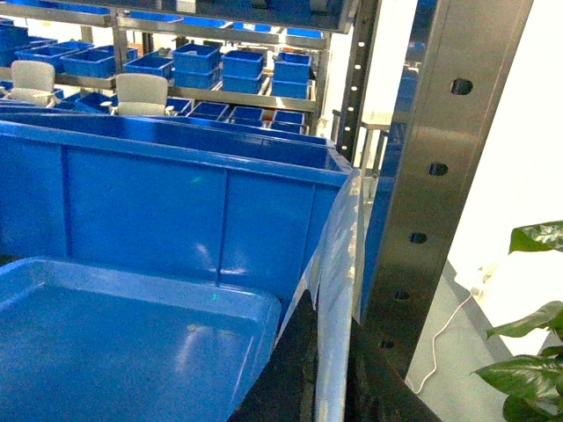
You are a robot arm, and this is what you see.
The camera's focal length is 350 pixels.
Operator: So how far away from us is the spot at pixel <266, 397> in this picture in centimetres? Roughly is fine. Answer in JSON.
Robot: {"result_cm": 6}
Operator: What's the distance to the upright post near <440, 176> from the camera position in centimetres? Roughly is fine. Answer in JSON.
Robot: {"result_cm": 23}
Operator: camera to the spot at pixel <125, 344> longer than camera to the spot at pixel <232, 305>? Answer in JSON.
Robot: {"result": false}
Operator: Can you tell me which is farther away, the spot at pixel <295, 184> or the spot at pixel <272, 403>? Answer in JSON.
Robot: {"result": "spot at pixel <295, 184>"}
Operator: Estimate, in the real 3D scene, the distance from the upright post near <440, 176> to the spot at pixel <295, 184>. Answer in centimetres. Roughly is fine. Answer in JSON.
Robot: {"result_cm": 18}
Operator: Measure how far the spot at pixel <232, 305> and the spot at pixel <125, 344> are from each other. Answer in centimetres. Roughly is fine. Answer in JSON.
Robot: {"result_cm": 12}
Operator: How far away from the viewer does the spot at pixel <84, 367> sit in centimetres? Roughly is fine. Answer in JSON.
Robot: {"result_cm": 32}
